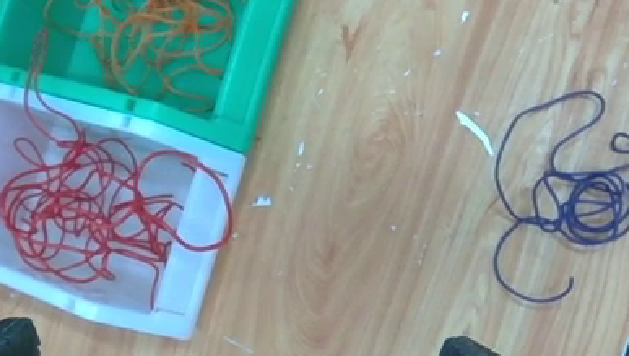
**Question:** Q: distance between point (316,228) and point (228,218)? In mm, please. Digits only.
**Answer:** 59

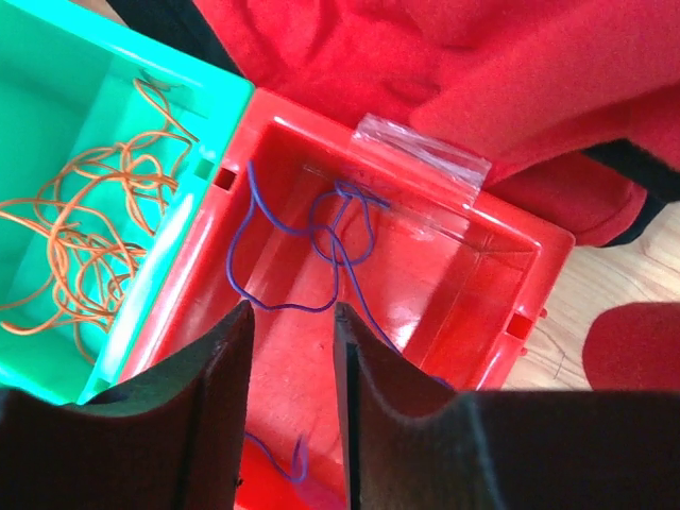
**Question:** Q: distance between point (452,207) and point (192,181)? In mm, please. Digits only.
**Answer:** 91

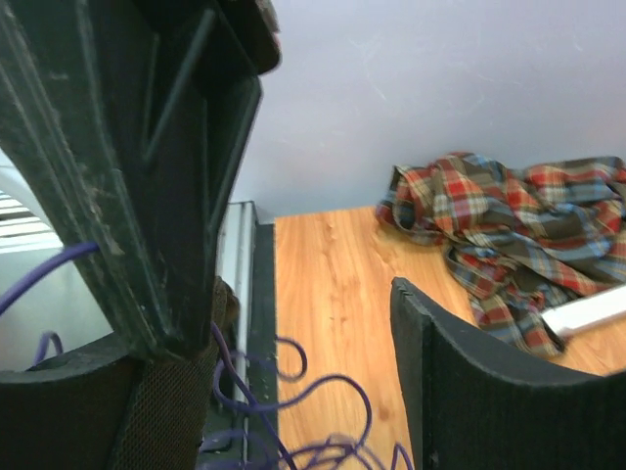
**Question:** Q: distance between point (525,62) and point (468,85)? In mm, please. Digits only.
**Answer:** 85

